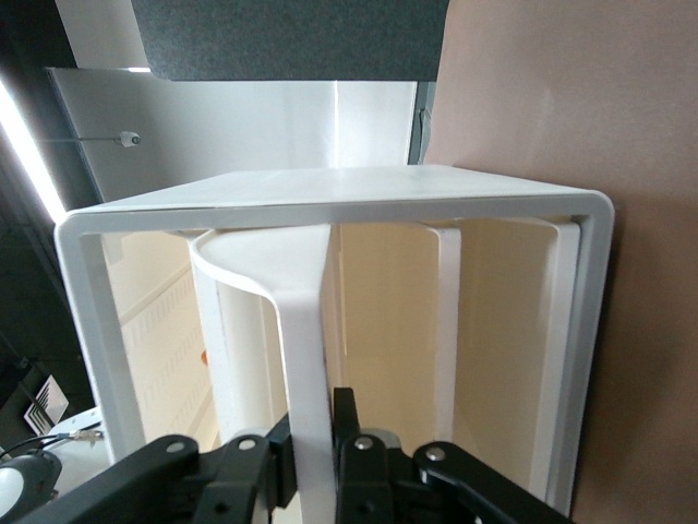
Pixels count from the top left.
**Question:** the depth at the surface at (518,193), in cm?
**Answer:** Roughly 21.7 centimeters

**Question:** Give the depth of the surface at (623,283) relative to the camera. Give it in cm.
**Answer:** Roughly 22.7 centimeters

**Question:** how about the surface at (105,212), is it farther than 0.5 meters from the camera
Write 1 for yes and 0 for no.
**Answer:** 0

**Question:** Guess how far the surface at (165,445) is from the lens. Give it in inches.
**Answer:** Roughly 4.4 inches

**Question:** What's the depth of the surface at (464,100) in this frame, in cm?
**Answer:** Roughly 49.1 centimeters

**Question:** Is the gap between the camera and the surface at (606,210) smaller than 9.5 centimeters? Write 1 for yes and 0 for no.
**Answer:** 0

